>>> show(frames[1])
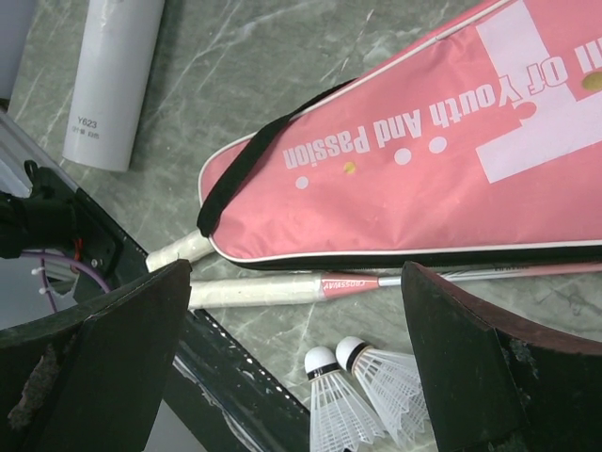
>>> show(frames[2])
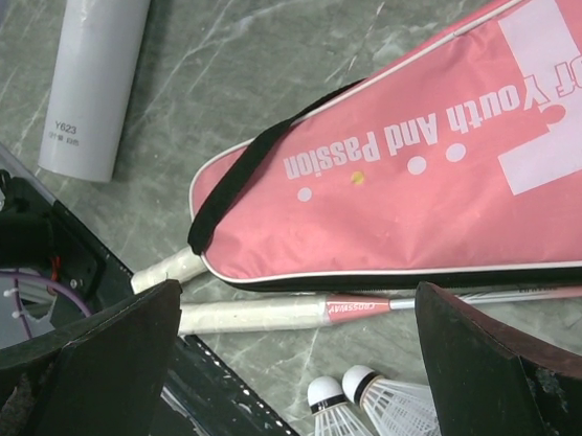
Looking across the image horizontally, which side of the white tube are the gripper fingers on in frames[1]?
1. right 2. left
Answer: 1.
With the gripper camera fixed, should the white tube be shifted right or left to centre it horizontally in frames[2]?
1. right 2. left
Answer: 1.
